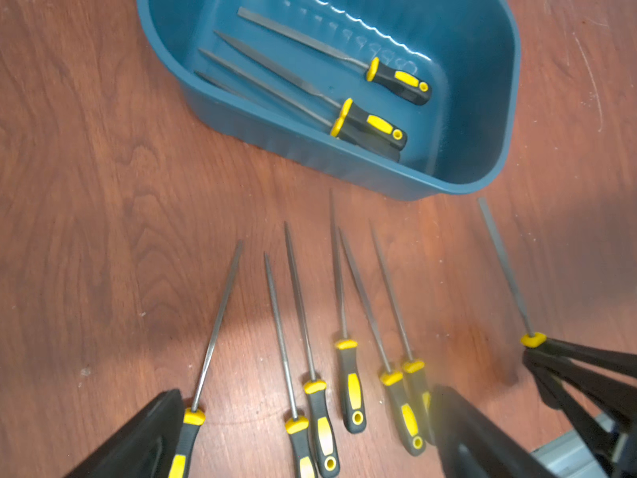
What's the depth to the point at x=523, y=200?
I'd say 283 millimeters.
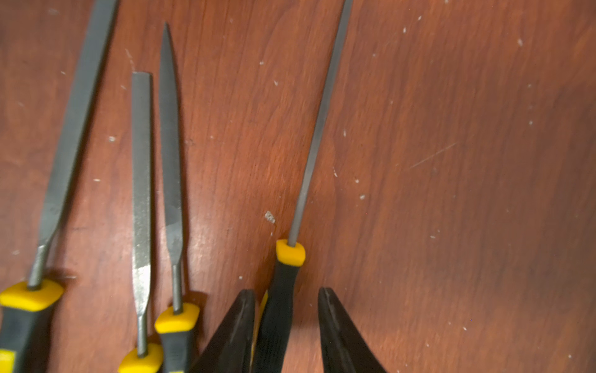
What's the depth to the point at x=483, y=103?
I'd say 109 millimeters.
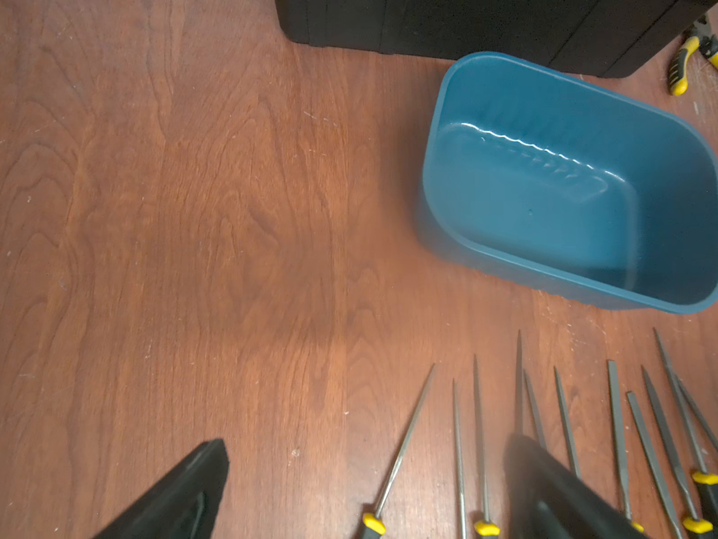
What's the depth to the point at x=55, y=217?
I'd say 251 millimeters.
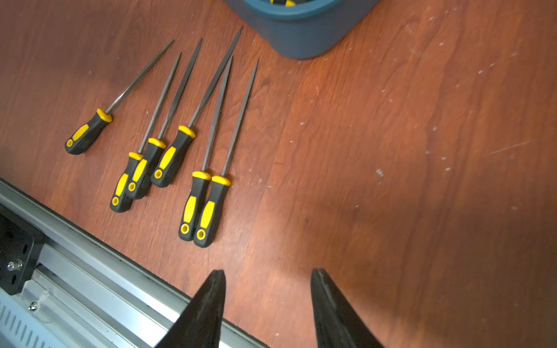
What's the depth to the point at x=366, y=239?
I'd say 160 millimeters.
